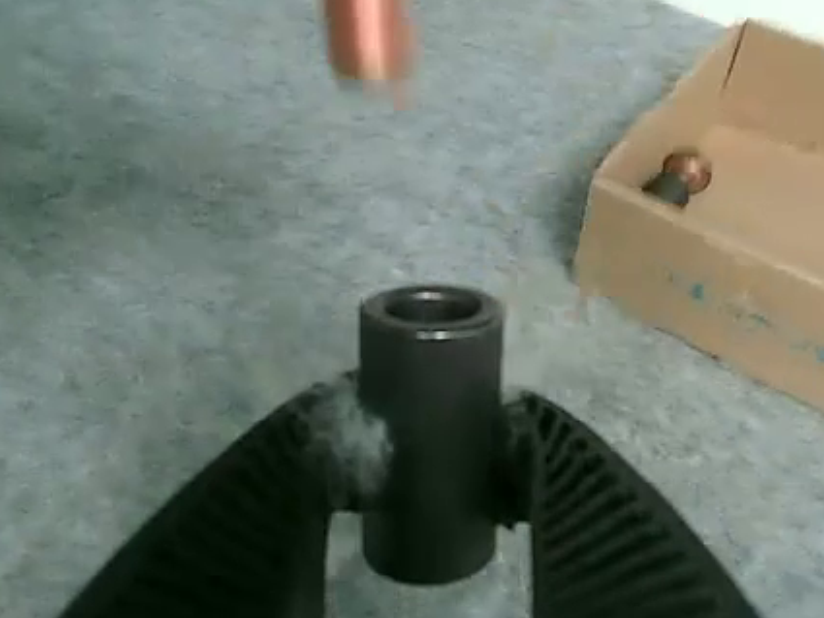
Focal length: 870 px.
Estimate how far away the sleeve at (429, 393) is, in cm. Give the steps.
Actual span ≈ 3.8 cm
Edge pixels: (429, 285), (429, 584)
Span in pixels = 584 - 285 = 299 px
Distance = focal length × actual span / span in pixels = 870 × 3.8 / 299 = 11.1 cm
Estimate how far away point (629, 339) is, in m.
0.305
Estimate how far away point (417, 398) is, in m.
0.104
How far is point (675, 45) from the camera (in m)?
0.464
